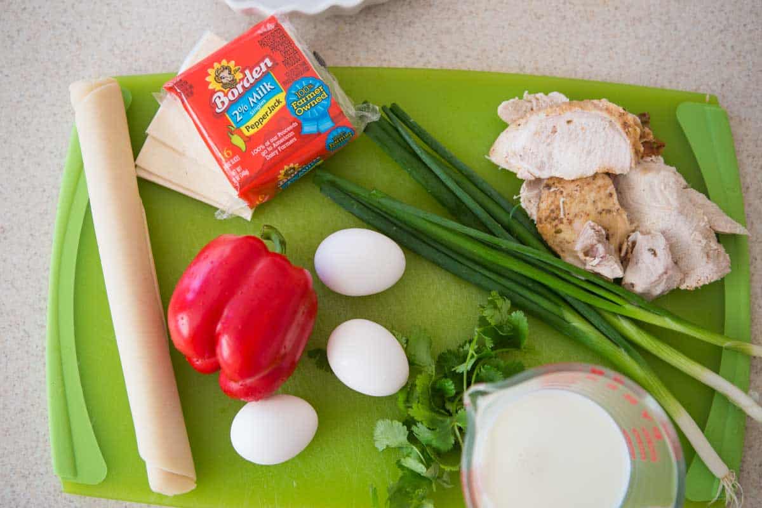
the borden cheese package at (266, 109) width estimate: 90 millimeters
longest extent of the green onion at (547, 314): 325 millimeters
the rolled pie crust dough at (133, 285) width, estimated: 32 millimeters
